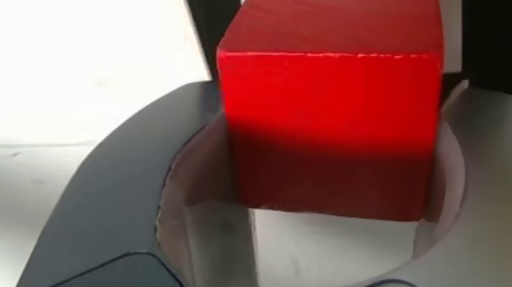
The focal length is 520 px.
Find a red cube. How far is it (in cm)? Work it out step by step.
Pixel: (332, 54)
Edge pixels: (221, 81), (438, 97)
Size in the image = √((438 − 221)² + (97 − 81)²) = 218 px
Real size ≈ 4.0 cm
Depth = focal length × real size / size in the image = 520 × 4.0 / 218 = 9.5 cm
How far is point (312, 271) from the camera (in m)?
0.23
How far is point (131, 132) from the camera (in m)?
0.10
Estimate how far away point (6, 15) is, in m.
0.18
